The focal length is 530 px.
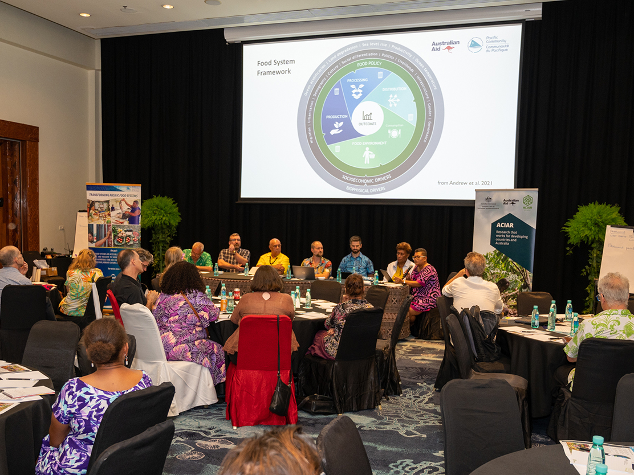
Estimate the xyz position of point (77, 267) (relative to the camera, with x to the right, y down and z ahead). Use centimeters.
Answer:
(-262, 33, 582)

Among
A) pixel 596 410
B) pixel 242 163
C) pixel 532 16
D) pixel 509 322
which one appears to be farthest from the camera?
pixel 242 163

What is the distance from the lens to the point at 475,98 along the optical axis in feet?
27.2

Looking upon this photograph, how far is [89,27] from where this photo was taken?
10127mm

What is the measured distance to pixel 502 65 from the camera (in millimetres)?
8139

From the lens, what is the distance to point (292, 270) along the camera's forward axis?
27.5 feet

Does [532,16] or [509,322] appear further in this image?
[532,16]

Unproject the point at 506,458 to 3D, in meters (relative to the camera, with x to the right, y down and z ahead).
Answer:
(0.71, 0.83, 1.98)

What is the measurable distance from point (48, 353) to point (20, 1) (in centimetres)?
787

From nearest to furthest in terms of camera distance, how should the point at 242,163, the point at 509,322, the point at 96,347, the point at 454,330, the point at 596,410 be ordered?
the point at 96,347, the point at 596,410, the point at 454,330, the point at 509,322, the point at 242,163

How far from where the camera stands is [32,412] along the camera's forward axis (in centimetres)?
250

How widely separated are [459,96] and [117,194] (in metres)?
5.94

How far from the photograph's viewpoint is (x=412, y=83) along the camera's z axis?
8.63 m

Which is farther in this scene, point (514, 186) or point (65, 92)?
point (65, 92)

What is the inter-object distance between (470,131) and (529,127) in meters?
0.89

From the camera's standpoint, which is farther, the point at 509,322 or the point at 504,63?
the point at 504,63

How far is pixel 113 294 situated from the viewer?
16.3 ft

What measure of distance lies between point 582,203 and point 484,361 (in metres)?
4.60

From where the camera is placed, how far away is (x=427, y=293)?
7.49m

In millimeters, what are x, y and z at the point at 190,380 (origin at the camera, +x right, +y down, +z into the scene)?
(-1057, 1201, 4456)

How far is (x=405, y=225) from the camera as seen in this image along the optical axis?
29.5ft

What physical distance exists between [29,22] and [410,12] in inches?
261

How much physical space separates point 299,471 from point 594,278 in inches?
293
